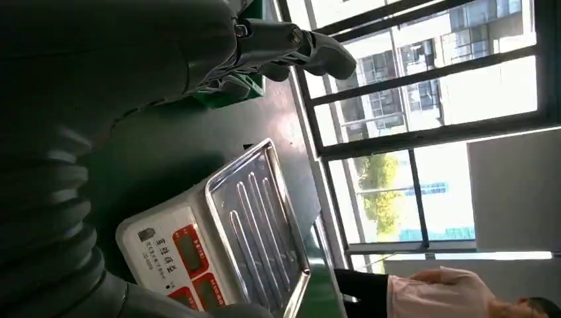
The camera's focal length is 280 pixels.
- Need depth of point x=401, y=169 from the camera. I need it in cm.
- Roughly 284.6 cm
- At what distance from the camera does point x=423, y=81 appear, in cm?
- Roughly 252.8 cm
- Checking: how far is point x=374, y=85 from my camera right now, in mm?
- Roughly 2674 mm
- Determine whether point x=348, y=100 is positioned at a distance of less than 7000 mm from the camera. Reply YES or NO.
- YES
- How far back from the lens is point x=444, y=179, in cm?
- Roughly 268.3 cm
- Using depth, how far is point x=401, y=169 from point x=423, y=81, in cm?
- Roughly 86.4 cm
